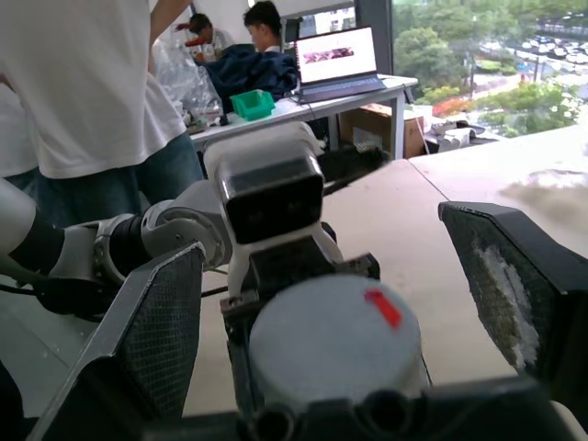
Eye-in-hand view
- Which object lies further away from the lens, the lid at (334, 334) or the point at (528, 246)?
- I'd go with the lid at (334, 334).
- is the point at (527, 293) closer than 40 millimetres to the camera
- no
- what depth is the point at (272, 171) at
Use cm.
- Somewhere near 14.0 centimetres.
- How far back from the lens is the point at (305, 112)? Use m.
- 1.390 metres from the camera.
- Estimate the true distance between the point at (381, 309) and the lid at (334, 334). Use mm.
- Somewhere around 15 millimetres.
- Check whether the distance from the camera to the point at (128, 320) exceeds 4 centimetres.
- yes
